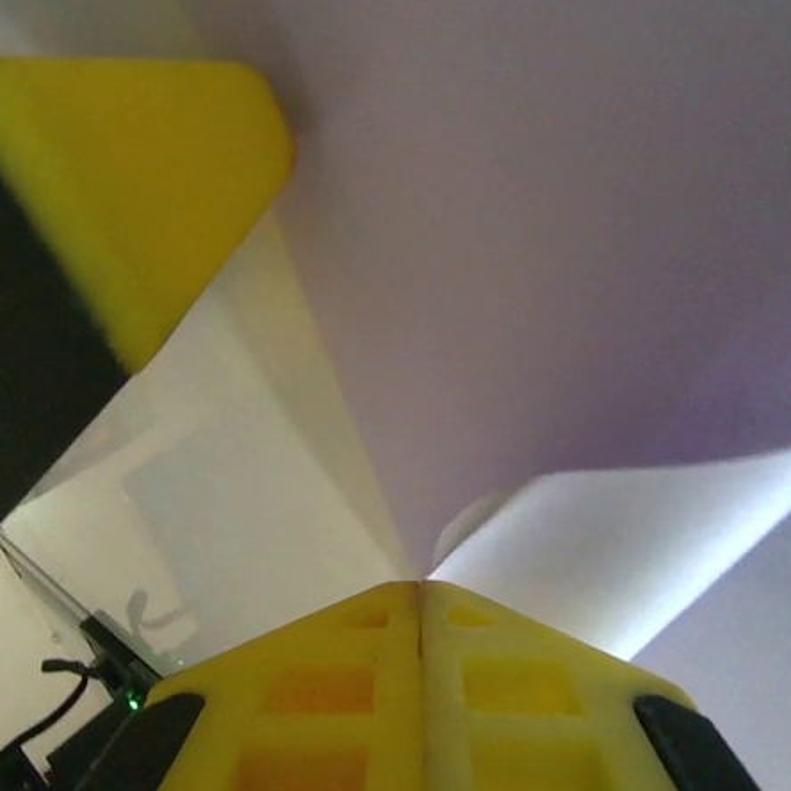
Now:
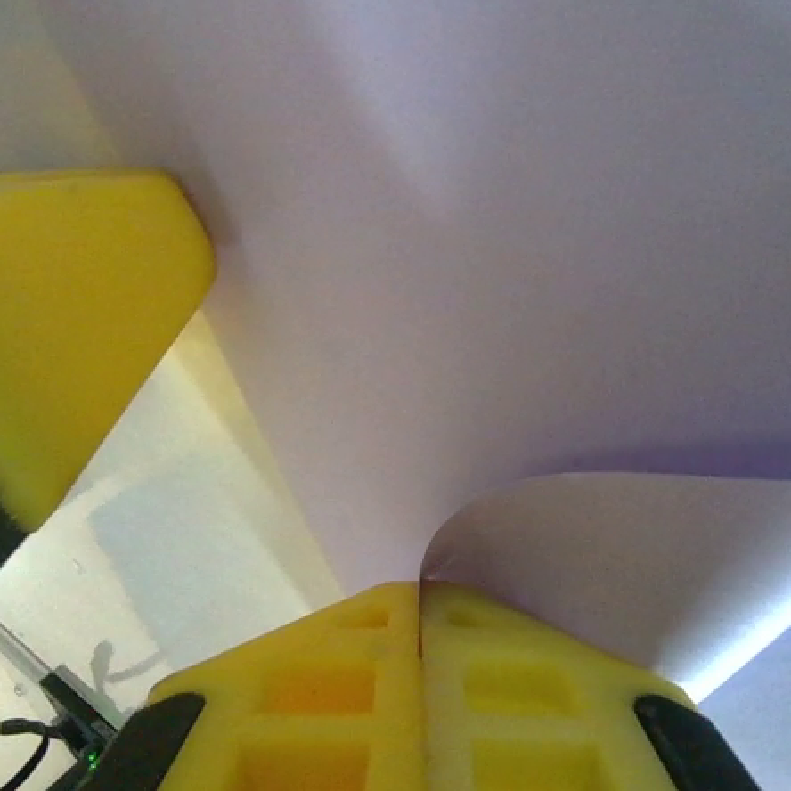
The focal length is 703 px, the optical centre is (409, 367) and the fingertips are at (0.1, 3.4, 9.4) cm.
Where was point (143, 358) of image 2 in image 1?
[234, 227]
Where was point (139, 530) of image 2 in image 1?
[176, 483]
